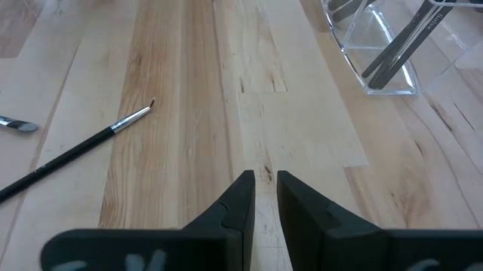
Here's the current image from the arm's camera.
the silver ferrule at pixel (128, 120) distance (gripper tips) (cm): 11.4
